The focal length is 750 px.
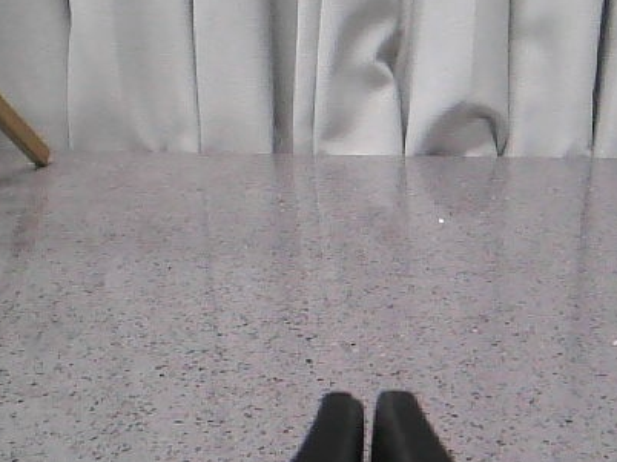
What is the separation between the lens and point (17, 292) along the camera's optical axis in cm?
42.4

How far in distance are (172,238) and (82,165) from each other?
0.23 metres

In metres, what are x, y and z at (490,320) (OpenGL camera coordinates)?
(0.092, -0.045, -0.376)

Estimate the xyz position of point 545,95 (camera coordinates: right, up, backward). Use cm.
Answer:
(22.3, 12.7, -69.8)

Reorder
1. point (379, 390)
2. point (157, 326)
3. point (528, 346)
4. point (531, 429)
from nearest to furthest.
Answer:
point (531, 429) < point (379, 390) < point (528, 346) < point (157, 326)

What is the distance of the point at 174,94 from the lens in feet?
2.42

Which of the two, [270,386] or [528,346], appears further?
[528,346]

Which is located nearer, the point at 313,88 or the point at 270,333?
the point at 270,333

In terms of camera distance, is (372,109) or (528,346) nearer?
(528,346)

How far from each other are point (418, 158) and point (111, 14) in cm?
30.9

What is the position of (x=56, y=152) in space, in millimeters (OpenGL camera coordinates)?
(-240, 75, -751)

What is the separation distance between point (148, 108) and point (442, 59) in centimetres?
28.4

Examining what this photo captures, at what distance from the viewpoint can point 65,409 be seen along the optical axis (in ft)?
1.01

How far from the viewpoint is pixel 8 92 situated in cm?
75.0

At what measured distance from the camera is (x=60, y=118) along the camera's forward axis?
75.5cm

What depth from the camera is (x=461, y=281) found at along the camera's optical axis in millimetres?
426

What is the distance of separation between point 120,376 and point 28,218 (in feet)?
0.85

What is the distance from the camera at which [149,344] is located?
0.36 m

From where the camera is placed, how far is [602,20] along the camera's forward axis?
678mm

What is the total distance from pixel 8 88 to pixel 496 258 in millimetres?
515

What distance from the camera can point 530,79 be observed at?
0.70 m

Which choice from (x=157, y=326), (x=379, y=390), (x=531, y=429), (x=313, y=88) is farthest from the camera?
(x=313, y=88)

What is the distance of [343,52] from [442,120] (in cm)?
11.2
